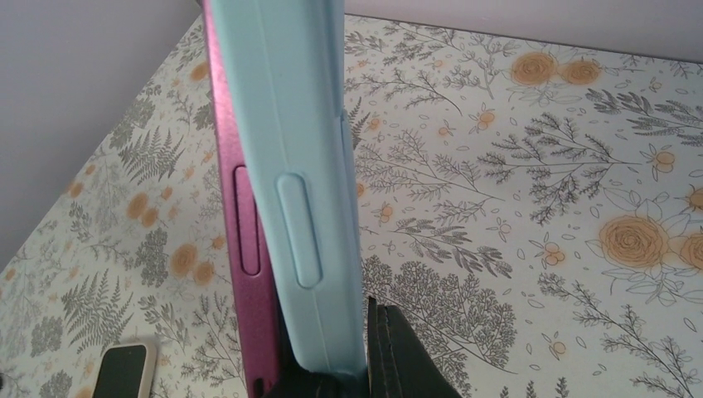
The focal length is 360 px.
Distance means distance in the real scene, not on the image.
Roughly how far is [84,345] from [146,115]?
1.178ft

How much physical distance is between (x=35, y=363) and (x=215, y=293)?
0.30m

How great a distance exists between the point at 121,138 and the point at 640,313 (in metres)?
0.71

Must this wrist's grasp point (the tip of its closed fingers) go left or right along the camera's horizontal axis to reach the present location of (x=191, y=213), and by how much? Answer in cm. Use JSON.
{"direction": "left", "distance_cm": 20.9}

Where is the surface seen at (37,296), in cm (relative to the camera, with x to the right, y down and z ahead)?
(-46.3, 13.8, 51.7)

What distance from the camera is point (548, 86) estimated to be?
1.071ft

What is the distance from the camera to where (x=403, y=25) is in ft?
1.42

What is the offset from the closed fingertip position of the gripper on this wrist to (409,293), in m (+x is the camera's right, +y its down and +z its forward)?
(0.046, 0.044, 0.208)

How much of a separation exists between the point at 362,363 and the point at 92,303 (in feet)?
1.76

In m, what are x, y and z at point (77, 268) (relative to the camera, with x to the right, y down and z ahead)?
(-0.396, 0.095, 0.506)

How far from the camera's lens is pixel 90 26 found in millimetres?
587

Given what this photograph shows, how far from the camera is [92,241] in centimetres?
51.6

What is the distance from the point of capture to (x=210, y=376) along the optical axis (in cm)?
34.9

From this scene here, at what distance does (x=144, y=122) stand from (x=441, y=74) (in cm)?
48.9

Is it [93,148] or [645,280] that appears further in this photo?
[93,148]

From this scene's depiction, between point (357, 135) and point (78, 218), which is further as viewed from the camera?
point (78, 218)

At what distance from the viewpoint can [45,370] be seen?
1.472 feet

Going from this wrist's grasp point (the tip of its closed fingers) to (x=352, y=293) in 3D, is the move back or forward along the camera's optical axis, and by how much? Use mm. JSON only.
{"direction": "back", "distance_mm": 42}

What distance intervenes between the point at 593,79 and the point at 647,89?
0.131ft

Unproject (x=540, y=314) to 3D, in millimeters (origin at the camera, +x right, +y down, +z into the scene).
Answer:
(138, 82, 259)

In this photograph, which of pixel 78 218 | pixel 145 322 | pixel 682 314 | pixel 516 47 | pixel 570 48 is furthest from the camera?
pixel 78 218

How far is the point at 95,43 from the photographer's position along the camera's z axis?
60.1cm

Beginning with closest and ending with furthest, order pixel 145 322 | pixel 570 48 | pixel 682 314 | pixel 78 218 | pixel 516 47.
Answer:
pixel 682 314 → pixel 570 48 → pixel 516 47 → pixel 145 322 → pixel 78 218

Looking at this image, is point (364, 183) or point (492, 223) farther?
point (364, 183)

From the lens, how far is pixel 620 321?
239mm

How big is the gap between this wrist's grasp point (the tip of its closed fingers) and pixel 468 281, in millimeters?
216

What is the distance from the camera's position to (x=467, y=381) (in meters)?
0.26
